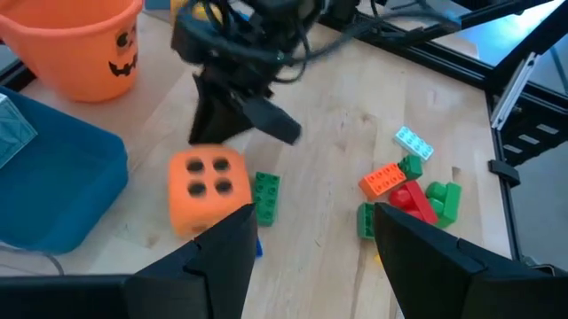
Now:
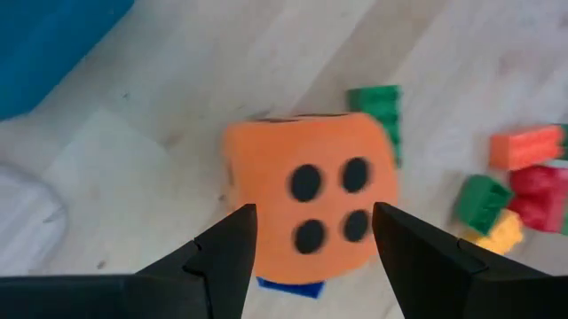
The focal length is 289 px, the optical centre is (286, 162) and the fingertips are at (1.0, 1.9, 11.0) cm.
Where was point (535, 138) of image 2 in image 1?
[382, 172]
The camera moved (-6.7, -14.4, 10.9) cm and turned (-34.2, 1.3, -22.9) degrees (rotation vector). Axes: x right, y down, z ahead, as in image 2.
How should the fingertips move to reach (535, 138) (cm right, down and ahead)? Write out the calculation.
Same point in image 1: (382, 172)
Lens distortion: small
Corrected for the turn = (382, 172) rotated by (34.2, -1.3, 22.9) degrees = (411, 31)
Disparity in x = 411 - 535 = -124 px
Pixels from centre = 411 - 286 = 125 px
Depth = (focal length · move right - pixels from centre · move ahead) / disparity = (289 · (-6.7) - 125 · 10.9) / (-124) = (-1936.3 - 1362.5) / (-124) = -3298.8 / (-124) = 26.6 cm
Right of the camera ≈ 23.3 cm
Down from the camera ≈ -2.2 cm
From the fingertips = (right, down, depth) - fingertips = (23.3, -2.2, 26.6) - (1.0, 1.9, 11.0) = (22.3, -4.1, 15.6) cm
If I closed now, would that point be between the fingertips? no
